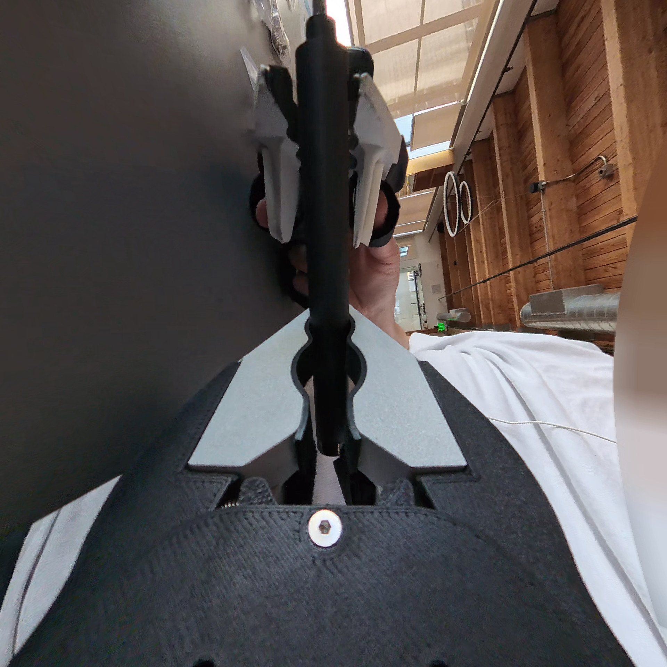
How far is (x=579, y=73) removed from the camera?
3089mm

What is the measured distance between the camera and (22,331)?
6.2cm

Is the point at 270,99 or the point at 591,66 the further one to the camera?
the point at 591,66

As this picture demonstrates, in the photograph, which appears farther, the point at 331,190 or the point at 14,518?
the point at 331,190

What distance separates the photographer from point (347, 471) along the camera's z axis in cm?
13.2

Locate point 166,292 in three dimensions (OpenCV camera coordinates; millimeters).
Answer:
(-62, -15, 104)

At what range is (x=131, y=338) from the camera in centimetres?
8.8

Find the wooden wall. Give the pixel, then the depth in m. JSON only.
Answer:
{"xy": [581, 183], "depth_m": 3.289}

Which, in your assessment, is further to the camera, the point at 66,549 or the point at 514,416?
the point at 514,416

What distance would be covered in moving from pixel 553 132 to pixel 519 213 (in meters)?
1.346

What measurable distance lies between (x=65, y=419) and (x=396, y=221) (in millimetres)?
167

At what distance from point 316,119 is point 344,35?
5029mm

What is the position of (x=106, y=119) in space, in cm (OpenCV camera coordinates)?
(-7.2, -6.8, 9.0)

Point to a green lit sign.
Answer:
(441,327)

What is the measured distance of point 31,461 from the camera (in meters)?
0.061

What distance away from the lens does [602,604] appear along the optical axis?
14.3cm

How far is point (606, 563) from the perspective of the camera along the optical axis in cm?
15.6

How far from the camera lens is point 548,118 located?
3417 millimetres

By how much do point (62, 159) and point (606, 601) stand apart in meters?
0.290
